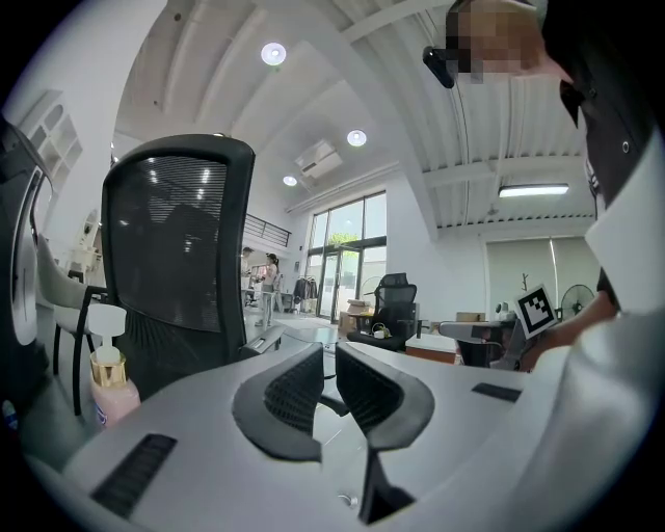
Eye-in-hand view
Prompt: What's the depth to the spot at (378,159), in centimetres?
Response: The camera is 415.8 centimetres from the spot at (378,159).

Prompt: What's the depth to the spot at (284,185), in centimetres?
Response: The camera is 599.8 centimetres from the spot at (284,185).

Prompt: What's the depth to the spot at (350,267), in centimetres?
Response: The camera is 481.8 centimetres from the spot at (350,267).

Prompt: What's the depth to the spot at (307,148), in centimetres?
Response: The camera is 426.5 centimetres from the spot at (307,148).

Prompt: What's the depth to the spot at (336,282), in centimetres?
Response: The camera is 490.6 centimetres from the spot at (336,282).

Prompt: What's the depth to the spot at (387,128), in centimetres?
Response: The camera is 112.8 centimetres from the spot at (387,128).

